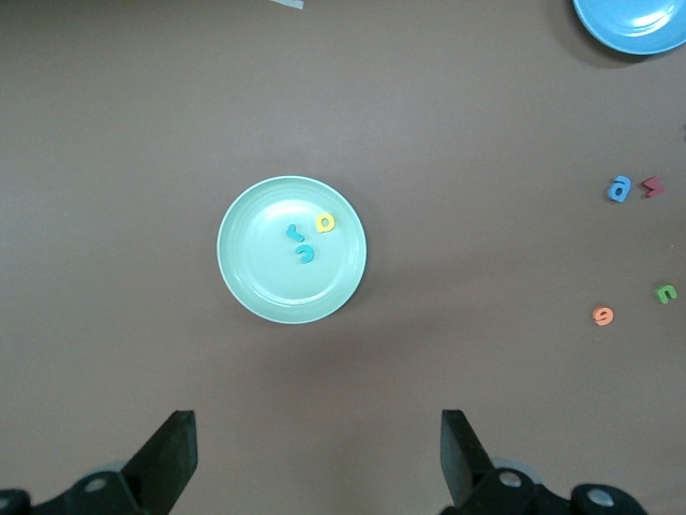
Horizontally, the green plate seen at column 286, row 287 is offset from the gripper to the left.
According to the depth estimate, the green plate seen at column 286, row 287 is 57.3 cm from the camera.
